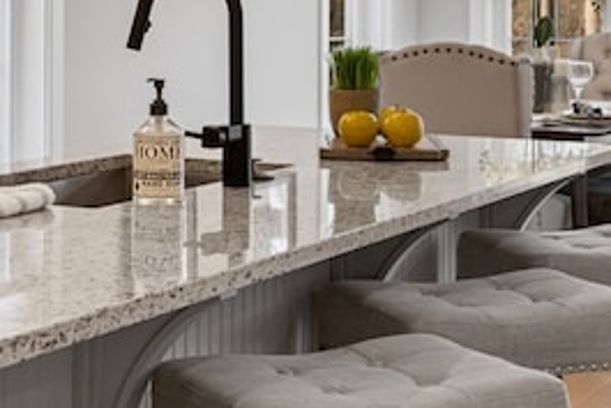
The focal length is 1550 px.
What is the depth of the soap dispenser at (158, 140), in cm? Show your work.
Edge pixels: (157, 77), (157, 201)
Actual span ≈ 19.1 cm
Apparent span = 201 - 77 = 124 px
Depth = focal length · actual span / apparent span = 1550 · 19.1 / 124 = 238.8 cm
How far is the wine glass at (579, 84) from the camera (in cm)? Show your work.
Edge pixels: (577, 59), (577, 104)
Actual span ≈ 18.0 cm
Apparent span = 104 - 59 = 45 px
Depth = focal length · actual span / apparent span = 1550 · 18.0 / 45 = 620.0 cm
